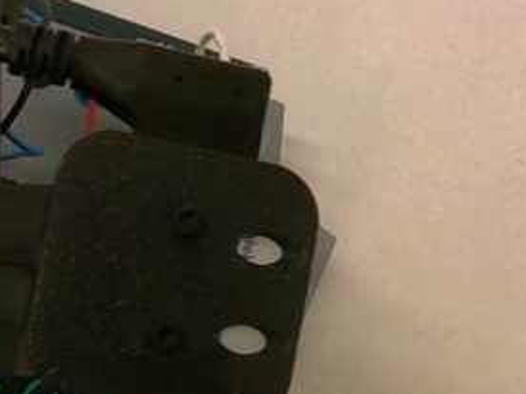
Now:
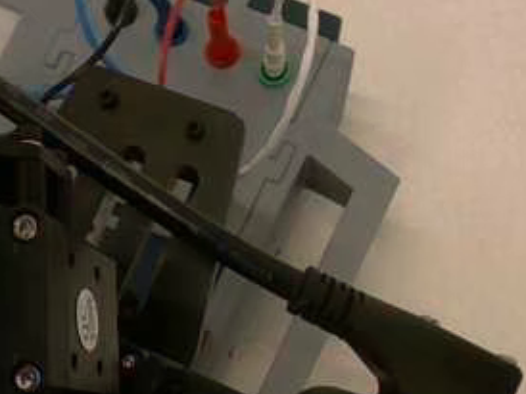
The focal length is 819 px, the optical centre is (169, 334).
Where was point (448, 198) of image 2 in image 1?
[392, 243]
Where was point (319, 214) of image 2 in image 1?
hidden
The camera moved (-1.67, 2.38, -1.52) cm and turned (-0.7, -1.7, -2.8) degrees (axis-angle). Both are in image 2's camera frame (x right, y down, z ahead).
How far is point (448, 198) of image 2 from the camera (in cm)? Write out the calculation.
Match in image 1: (392, 243)
Lens distortion: small
With the camera's turn undone = (392, 243) rotated by (0.7, 1.7, 2.8) degrees = (423, 244)
Shift in y = 244 − 198 = 46 px
Pixels from centre = 244 − 334 = -90 px
Depth = (focal length × move down − pixels from centre × move ahead) / shift = (819 × 2.38 − (-90) × (-1.52)) / 46 = (1949.22 − 136.8) / 46 = 1812.42 / 46 = 39.4 cm
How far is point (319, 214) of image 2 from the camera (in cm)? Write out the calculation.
Match in image 1: hidden, so can't triangulate
Estimated depth ≈ 40.1 cm
